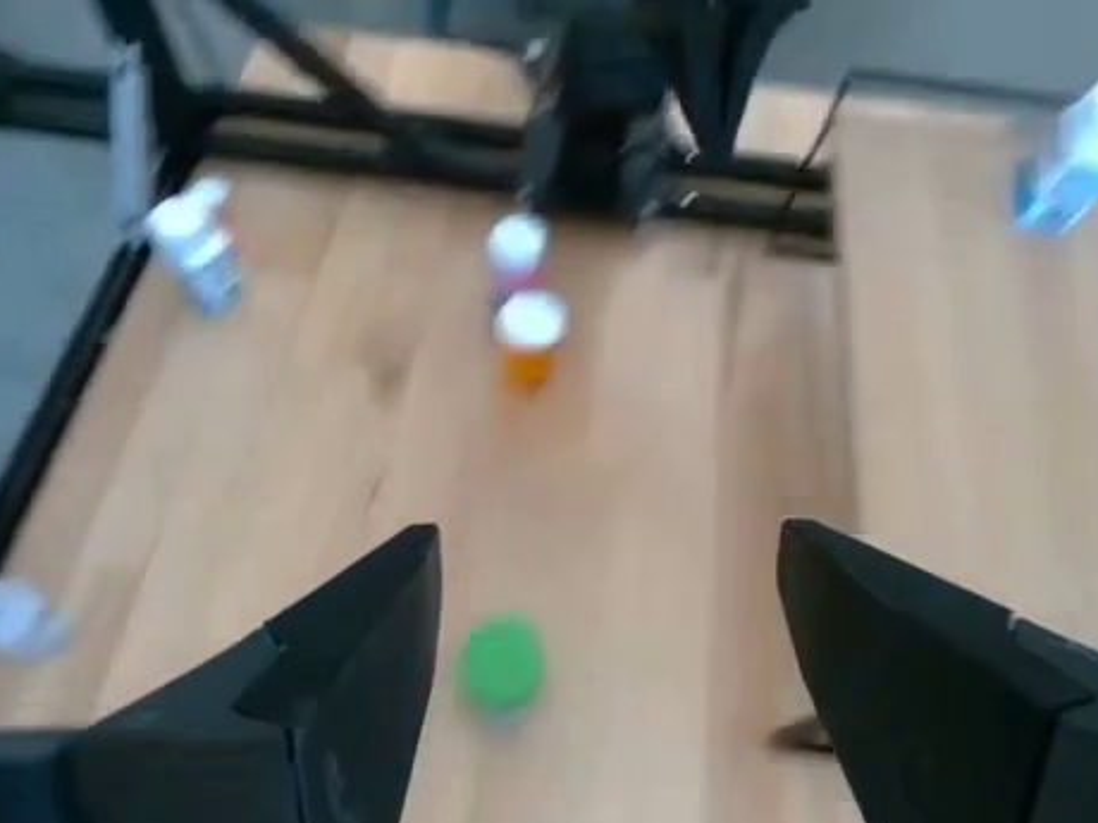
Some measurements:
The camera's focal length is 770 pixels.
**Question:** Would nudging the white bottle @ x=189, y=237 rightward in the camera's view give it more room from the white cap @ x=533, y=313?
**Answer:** no

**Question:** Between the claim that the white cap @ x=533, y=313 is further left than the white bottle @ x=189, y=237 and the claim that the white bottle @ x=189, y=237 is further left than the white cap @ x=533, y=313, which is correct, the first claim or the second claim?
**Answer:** the second claim

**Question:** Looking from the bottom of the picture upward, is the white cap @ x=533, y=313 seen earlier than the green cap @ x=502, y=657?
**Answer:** no

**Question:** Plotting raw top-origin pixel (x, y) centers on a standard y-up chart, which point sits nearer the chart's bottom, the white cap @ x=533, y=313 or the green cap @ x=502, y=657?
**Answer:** the white cap

